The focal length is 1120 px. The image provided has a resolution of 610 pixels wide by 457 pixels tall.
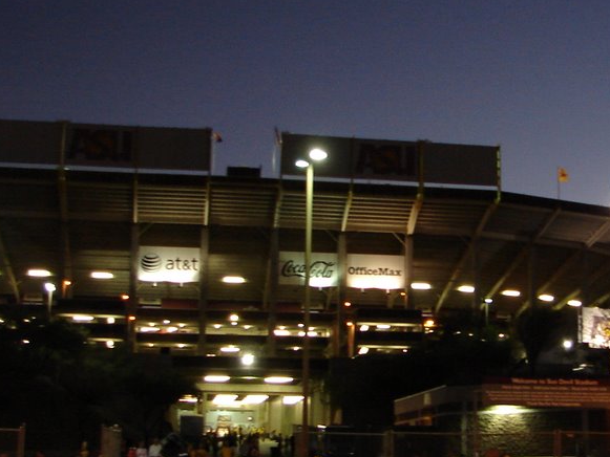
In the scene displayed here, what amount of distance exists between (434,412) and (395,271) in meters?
23.5

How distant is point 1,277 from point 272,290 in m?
19.4

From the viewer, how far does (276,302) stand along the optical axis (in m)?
76.0

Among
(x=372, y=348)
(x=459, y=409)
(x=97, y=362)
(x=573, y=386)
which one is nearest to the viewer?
(x=573, y=386)

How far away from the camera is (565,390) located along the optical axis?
4073cm

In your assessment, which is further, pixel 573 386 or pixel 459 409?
pixel 459 409

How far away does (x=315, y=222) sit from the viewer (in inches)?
2894

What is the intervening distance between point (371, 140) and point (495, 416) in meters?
30.2

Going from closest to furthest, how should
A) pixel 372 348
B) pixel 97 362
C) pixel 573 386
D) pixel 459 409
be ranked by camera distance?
pixel 573 386 < pixel 459 409 < pixel 97 362 < pixel 372 348

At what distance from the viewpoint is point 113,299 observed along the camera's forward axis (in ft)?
250

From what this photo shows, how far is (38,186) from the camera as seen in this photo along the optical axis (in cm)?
6915

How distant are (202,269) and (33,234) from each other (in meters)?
11.2

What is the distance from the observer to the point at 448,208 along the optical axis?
7125 cm

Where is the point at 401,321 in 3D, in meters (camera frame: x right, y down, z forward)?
(6.43, 6.19, 74.55)

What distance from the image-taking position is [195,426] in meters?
62.6

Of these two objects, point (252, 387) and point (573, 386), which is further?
point (252, 387)

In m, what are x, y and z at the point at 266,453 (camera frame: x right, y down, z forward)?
(-2.13, 12.40, 62.03)

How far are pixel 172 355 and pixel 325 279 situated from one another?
1129 centimetres

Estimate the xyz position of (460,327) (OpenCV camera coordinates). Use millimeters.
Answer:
(9605, 6140, 69006)

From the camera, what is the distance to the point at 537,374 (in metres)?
59.1

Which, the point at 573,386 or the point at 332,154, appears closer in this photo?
the point at 573,386

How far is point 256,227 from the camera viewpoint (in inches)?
2939

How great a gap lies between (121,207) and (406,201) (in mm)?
17973
